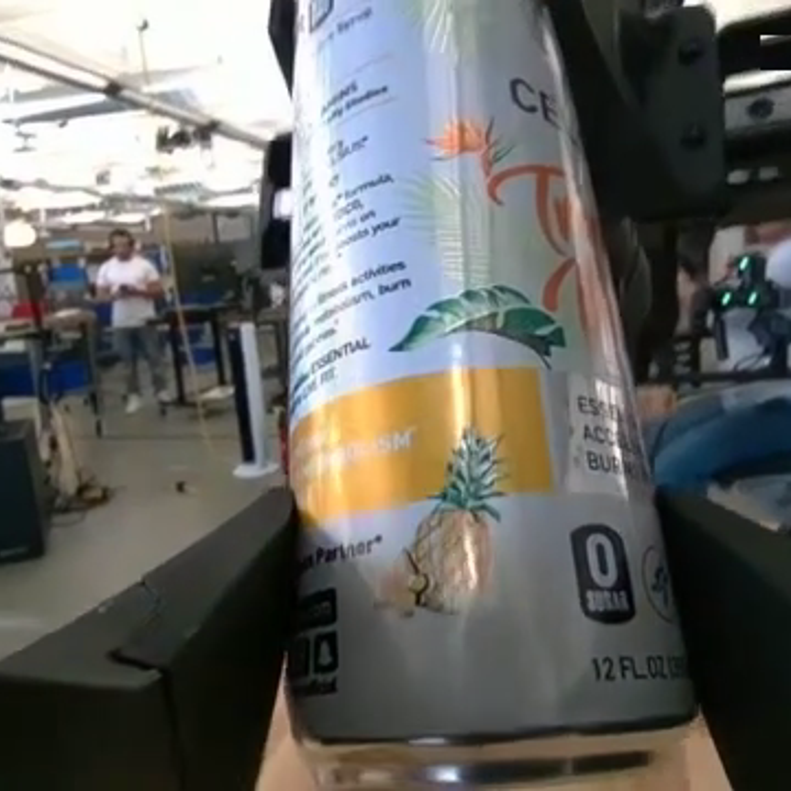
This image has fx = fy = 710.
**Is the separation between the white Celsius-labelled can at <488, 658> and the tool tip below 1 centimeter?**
No.

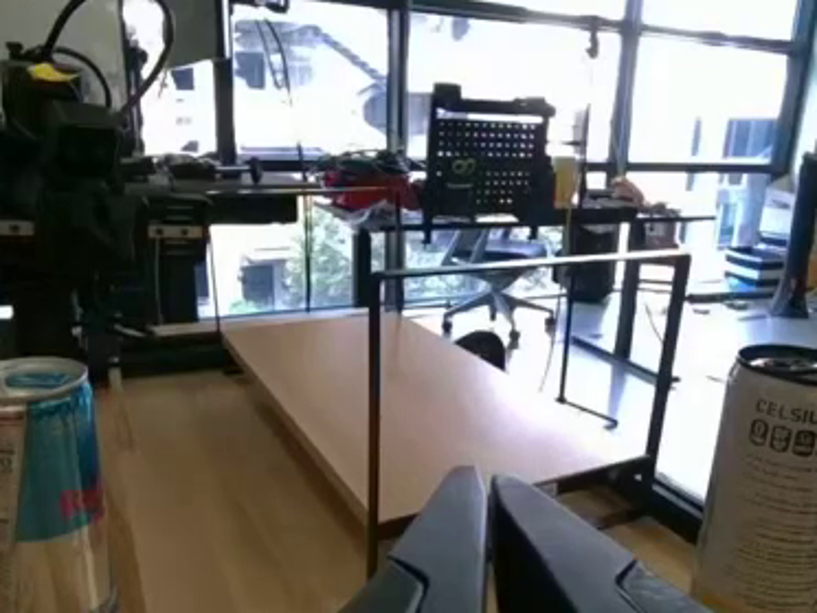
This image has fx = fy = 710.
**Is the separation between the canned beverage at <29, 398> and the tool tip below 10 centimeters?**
No.

